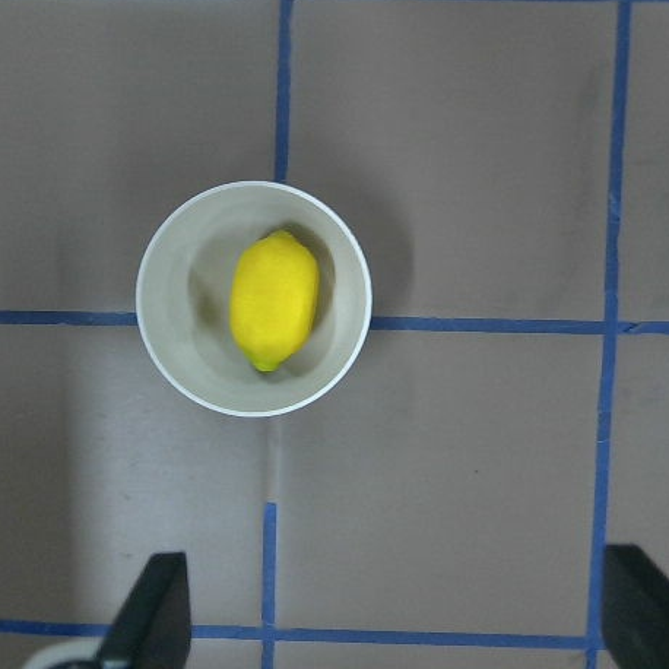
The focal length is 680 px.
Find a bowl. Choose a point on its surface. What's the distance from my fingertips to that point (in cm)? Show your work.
Where the fingertips would meet: at (390, 563), depth ≈ 16.0 cm
Bowl: at (193, 253), depth ≈ 46.9 cm
Forward = object depth - fingertip depth = 46.9 - 16.0 = 30.9 cm
Right of the fingertips ≈ -11.3 cm
Down from the fingertips ≈ -10.3 cm
Straight-line distance = √(forward² + right² + down²) = √(30.9² + (-11.3)² + (-10.3)²) = 34.5 cm
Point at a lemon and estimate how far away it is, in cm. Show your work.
Pixel: (273, 292)
Edges: (263, 371), (283, 230)
Size in the image = √((283 - 263)² + (371 - 230)²) = 142 px
Physical size ≈ 9.7 cm
Depth = focal length × physical size / size in the image = 680 × 9.7 / 142 = 46.5 cm
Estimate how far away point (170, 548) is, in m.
0.514
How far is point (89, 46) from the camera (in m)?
0.493
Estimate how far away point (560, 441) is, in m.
0.502
